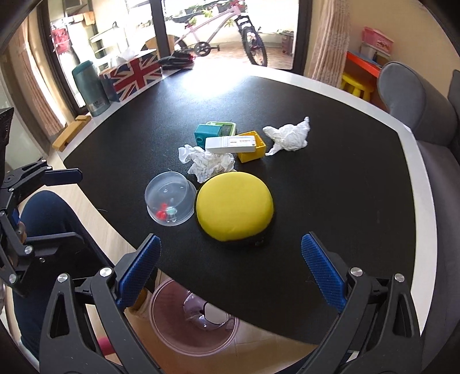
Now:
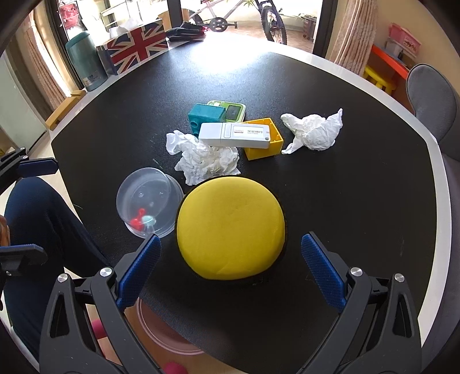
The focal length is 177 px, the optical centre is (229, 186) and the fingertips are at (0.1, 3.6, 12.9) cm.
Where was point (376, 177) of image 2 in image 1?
[346, 166]
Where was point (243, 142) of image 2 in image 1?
[237, 148]
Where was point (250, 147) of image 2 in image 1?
[242, 152]
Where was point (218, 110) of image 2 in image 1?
[216, 128]
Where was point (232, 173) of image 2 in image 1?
[232, 171]
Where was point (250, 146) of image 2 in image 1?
[242, 151]
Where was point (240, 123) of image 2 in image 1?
[233, 136]
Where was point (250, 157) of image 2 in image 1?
[243, 160]
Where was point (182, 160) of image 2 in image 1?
[194, 165]
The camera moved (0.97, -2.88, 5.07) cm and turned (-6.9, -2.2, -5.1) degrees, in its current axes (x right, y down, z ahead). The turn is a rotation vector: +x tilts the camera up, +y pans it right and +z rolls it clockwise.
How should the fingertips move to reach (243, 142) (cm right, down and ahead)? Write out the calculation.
Same point in image 1: (237, 148)
Lens distortion: small
Without the rotation = (237, 148) rotated by (6.9, 2.2, 5.1) degrees = (249, 126)
Shift in y = 126 - 142 = -16 px
Pixels from centre = 126 - 186 = -60 px
Depth = (focal length · move down - pixels from centre · move ahead) / shift = (177 · (-2.88) - (-60) · 5.07) / (-16) = (-509.76 - (-304.2)) / (-16) = -205.56 / (-16) = 12.8 cm
Right of the camera = (x - centre x) · depth / focal length = (243 - 229) · 12.8 / 177 = 1.0 cm
Down from the camera = (y - centre y) · depth / focal length = (142 - 186) · 12.8 / 177 = -3.2 cm
From the fingertips = (right, down, depth) - fingertips = (1.0, -3.2, 12.8) - (0.1, 3.6, 12.9) = (0.9, -6.8, -0.1) cm
Would the fingertips close on that exact spot? no
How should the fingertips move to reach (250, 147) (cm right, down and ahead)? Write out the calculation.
Same point in image 1: (242, 152)
Lens distortion: small
Without the rotation = (242, 152) rotated by (6.9, 2.2, 5.1) degrees = (253, 131)
Shift in y = 131 - 147 = -16 px
Pixels from centre = 131 - 186 = -55 px
Depth = (focal length · move down - pixels from centre · move ahead) / shift = (177 · (-2.88) - (-55) · 5.07) / (-16) = (-509.76 - (-278.85)) / (-16) = -230.91 / (-16) = 14.4 cm
Right of the camera = (x - centre x) · depth / focal length = (250 - 229) · 14.4 / 177 = 1.7 cm
Down from the camera = (y - centre y) · depth / focal length = (147 - 186) · 14.4 / 177 = -3.2 cm
From the fingertips = (right, down, depth) - fingertips = (1.7, -3.2, 14.4) - (0.1, 3.6, 12.9) = (1.6, -6.8, 1.5) cm
Would the fingertips close on that exact spot? no
